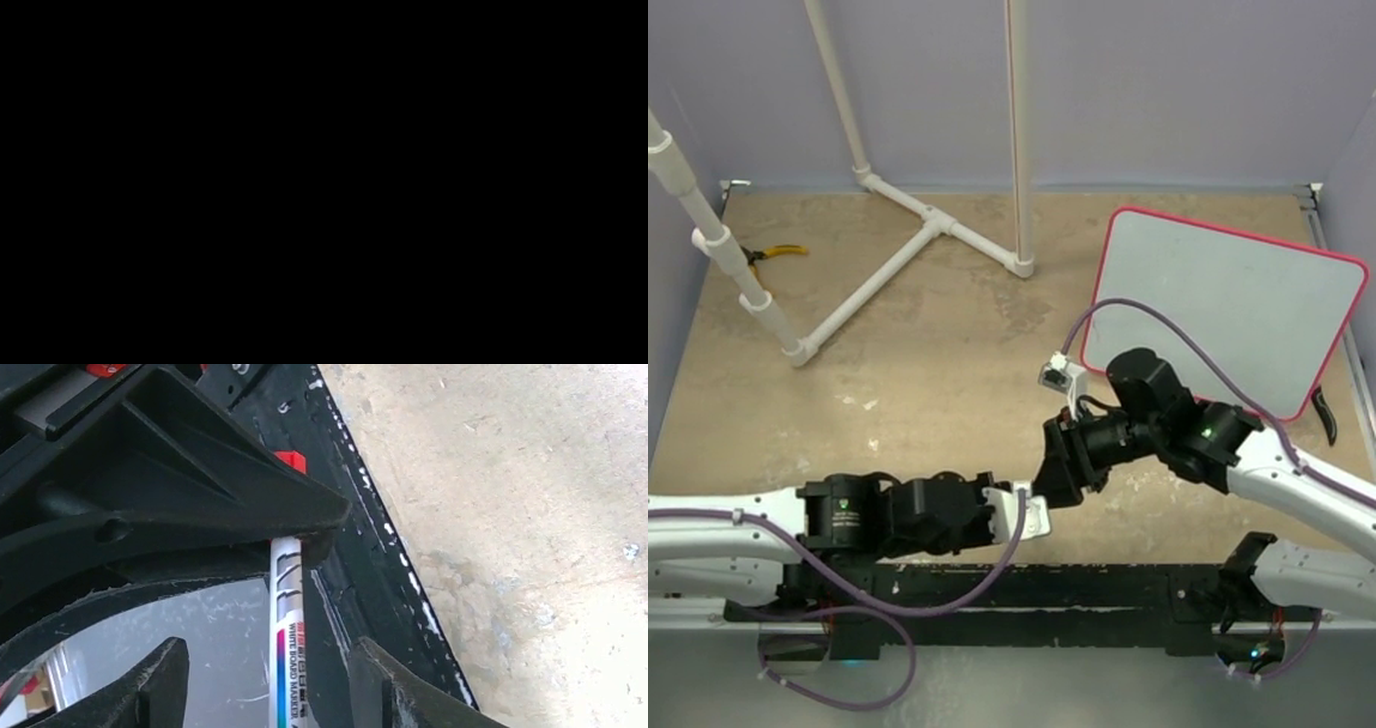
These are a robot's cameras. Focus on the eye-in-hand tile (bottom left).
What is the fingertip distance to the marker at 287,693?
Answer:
My estimate: 1.5 centimeters.
